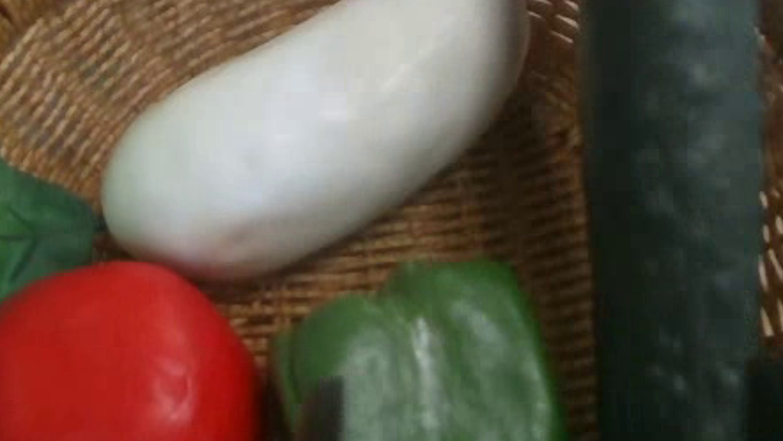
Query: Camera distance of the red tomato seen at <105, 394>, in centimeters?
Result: 24.4cm
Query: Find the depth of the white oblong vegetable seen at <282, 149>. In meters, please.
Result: 0.269m
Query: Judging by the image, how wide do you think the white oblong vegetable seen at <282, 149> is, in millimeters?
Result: 54mm
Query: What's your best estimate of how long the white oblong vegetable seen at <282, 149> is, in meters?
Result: 0.125m
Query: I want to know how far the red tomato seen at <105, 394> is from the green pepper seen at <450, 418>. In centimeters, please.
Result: 7.8cm
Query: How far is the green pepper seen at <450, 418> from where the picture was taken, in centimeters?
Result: 23.0cm
